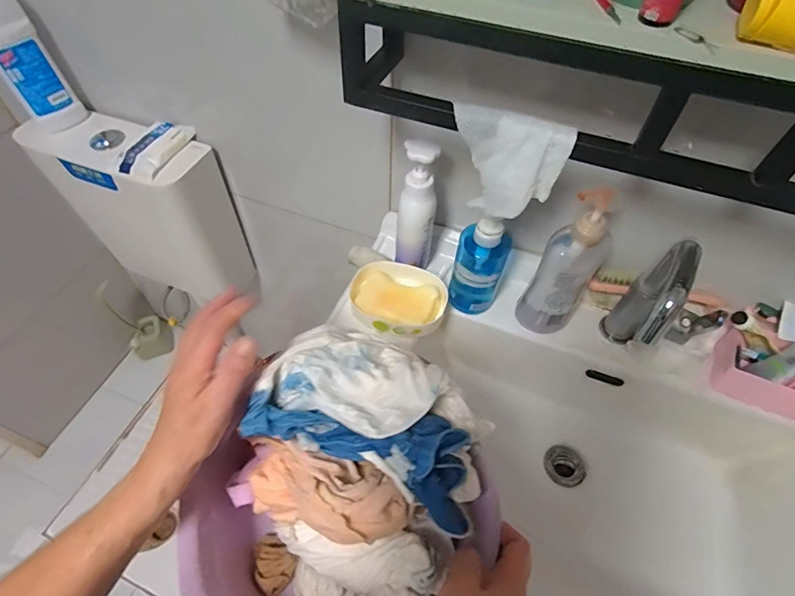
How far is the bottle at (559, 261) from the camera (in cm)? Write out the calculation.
Endpoints: (613, 190), (528, 330)
Actual size ~ 20.9 cm
Apparent size = sqrt((613 - 528)**2 + (330 - 190)**2) = 164 px
Focal length ~ 440 px
Distance from the camera = focal length * actual size / apparent size = 440 * 20.9 / 164 = 56.1 cm
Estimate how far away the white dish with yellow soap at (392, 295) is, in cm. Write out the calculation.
Endpoints: (349, 297), (447, 297)
Actual size ~ 14.3 cm
Apparent size = 447 - 349 = 98 px
Distance from the camera = focal length * actual size / apparent size = 440 * 14.3 / 98 = 64.2 cm
